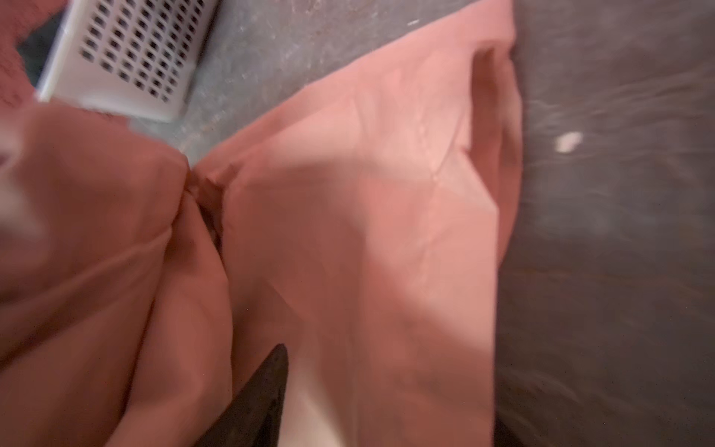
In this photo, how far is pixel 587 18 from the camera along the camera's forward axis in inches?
3.58

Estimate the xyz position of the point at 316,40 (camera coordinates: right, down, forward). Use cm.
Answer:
(-2.6, -12.0, 18.2)

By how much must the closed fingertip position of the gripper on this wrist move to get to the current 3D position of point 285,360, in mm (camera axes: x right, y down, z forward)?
(-24, 0, -1)

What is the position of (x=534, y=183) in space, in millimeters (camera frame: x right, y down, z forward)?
(65, -11, 90)

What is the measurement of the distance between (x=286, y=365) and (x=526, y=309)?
87mm

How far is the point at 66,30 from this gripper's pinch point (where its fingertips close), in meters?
0.33

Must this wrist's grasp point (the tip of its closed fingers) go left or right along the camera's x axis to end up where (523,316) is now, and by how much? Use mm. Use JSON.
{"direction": "right", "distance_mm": 58}

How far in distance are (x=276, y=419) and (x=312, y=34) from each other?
0.22 meters

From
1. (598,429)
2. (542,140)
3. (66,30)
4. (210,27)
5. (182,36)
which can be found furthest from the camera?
(210,27)

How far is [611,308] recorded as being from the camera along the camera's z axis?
7.3 cm

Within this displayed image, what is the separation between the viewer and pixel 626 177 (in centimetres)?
7.7

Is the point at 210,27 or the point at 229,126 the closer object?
the point at 229,126

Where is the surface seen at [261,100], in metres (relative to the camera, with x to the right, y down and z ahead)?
(-0.077, -0.092, 0.211)

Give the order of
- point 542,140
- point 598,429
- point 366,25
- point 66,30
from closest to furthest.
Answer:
point 598,429 → point 542,140 → point 366,25 → point 66,30

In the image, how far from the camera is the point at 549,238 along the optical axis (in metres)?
0.09

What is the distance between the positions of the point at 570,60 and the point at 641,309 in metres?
0.08

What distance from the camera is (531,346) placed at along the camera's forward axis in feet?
0.27

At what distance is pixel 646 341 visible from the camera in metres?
0.07

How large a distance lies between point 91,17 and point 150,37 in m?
0.05

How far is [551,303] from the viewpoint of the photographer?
0.08 meters

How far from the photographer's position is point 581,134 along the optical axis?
0.280 feet

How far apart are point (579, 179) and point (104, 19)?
368 mm

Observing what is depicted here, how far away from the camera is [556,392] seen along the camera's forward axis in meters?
0.08

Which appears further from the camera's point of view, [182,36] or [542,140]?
[182,36]

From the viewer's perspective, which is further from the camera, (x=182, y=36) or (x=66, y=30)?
(x=182, y=36)

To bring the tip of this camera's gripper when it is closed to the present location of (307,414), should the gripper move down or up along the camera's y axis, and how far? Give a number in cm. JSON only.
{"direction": "down", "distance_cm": 3.6}

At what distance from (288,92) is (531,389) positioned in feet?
0.68
